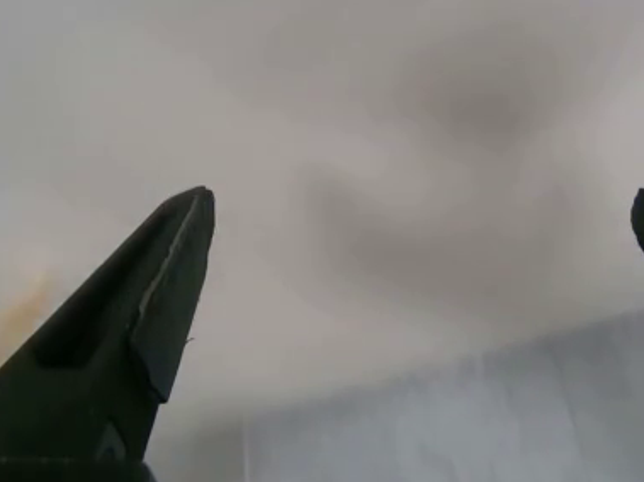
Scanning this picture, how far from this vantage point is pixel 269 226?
0.276 m

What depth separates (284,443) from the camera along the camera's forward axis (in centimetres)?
98.4

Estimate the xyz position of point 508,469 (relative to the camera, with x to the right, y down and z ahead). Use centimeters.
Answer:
(24.3, 29.7, 70.8)

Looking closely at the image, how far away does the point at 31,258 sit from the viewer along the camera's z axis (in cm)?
28.2

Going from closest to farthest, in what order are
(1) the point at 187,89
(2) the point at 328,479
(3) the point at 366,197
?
(1) the point at 187,89 < (3) the point at 366,197 < (2) the point at 328,479

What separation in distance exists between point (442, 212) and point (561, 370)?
1.663ft

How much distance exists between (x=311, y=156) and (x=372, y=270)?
0.434 ft

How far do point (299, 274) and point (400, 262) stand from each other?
0.060 meters

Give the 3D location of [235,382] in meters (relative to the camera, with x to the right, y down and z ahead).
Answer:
(-0.089, 0.150, 0.609)

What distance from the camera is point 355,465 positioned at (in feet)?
2.869

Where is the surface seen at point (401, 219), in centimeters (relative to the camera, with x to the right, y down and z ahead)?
(4.1, -1.1, 28.1)

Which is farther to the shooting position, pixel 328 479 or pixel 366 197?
pixel 328 479

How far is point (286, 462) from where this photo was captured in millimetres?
971

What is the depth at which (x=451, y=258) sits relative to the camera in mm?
335

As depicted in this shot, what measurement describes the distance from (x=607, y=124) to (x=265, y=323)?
0.280 m

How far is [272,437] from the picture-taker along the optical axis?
0.998 metres

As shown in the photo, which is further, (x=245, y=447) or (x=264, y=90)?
(x=245, y=447)

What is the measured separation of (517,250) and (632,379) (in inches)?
16.08

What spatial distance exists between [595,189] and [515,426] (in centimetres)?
53.0

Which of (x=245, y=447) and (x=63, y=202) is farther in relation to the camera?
(x=245, y=447)

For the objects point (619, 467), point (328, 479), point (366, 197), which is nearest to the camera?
point (366, 197)

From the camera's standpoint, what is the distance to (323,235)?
0.948ft

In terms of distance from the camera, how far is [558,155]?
0.784ft
